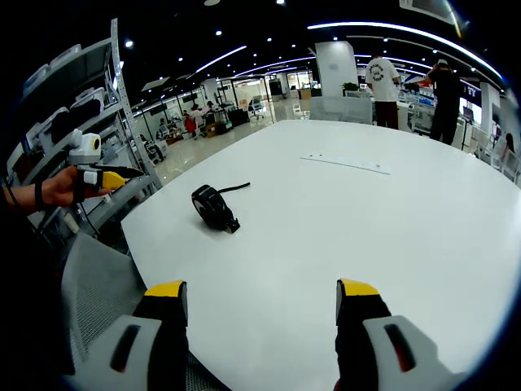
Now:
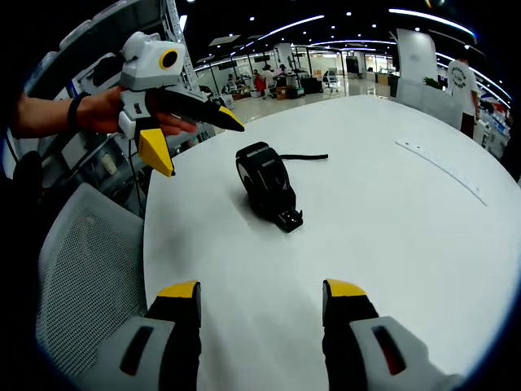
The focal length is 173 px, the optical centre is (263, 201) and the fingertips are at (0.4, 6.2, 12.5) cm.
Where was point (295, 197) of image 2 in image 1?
[231, 212]
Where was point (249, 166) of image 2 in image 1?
[201, 200]
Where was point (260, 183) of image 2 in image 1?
[209, 208]
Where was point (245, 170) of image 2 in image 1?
[199, 203]
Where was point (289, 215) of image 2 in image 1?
[230, 223]
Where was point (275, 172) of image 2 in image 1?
[216, 200]
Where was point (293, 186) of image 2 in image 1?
[229, 206]
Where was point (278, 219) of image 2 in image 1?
[225, 227]
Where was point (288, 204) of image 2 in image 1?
[229, 217]
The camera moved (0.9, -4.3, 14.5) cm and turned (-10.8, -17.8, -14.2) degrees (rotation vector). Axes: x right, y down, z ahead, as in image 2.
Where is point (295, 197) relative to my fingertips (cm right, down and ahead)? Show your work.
Same point in image 1: (231, 212)
Lens distortion: small
Corrected for the turn = (231, 212) rotated by (10.8, 17.8, 14.2) degrees = (287, 178)
Parallax in y = 178 - 197 = -19 px
Pixels from centre = 178 - 201 = -23 px
Depth = (focal length * move down - pixels from centre * move ahead) / parallax = (173 * (-4.3) - (-23) * 14.5) / (-19) = (-743.9 - (-333.5)) / (-19) = -410.4 / (-19) = 21.6 cm
Right of the camera = (x - centre x) * depth / focal length = (295 - 263) * 21.6 / 173 = 4.0 cm
Down from the camera = (y - centre y) * depth / focal length = (197 - 201) * 21.6 / 173 = -0.5 cm
From the fingertips = (right, down, depth) - fingertips = (4.0, -0.5, 21.6) - (0.4, 6.2, 12.5) = (3.6, -6.7, 9.1) cm
If I closed now, would that point be between the fingertips? no
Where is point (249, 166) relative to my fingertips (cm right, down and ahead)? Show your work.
Same point in image 1: (201, 200)
Lens distortion: too large to triangulate
Estimated depth: about 20.0 cm
Right of the camera = (x - centre x) * depth / focal length = (249 - 263) * 20.0 / 173 = -1.6 cm
Down from the camera = (y - centre y) * depth / focal length = (166 - 201) * 20.0 / 173 = -4.0 cm
From the fingertips = (right, down, depth) - fingertips = (-1.6, -4.0, 20.0) - (0.4, 6.2, 12.5) = (-2.0, -10.2, 7.5) cm
If I closed now, would that point be between the fingertips? no
